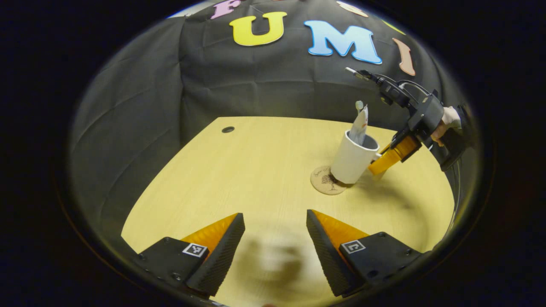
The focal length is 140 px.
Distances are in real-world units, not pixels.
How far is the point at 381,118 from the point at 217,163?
0.843 meters

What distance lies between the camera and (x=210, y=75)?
640mm

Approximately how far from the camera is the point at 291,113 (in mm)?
705

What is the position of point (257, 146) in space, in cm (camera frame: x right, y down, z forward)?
(-5.2, -4.4, 47.8)

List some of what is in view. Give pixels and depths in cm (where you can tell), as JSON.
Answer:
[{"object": "white toothpaste tube", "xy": [360, 125], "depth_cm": 23.0}, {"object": "white cup", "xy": [349, 160], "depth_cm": 26.0}, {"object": "round cork coaster", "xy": [323, 183], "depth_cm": 33.2}, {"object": "yellow wooden table", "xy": [238, 178], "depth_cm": 36.4}, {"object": "pale green toothbrush", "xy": [360, 104]}]

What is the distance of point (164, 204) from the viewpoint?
28.0 centimetres

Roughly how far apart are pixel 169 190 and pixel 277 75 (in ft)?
2.412

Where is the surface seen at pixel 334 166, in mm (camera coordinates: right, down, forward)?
(151, 25, 308)

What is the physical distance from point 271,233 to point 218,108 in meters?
0.846

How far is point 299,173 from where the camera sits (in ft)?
1.212

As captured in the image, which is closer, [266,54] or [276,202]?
[276,202]

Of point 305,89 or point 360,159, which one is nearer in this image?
point 360,159

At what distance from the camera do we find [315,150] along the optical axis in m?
0.442

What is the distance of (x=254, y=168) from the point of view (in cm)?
39.3

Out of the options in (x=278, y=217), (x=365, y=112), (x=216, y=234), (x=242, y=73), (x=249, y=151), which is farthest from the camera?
(x=242, y=73)

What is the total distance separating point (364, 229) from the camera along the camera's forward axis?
21.7 centimetres

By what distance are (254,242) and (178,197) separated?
25.3 cm

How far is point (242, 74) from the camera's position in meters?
0.613
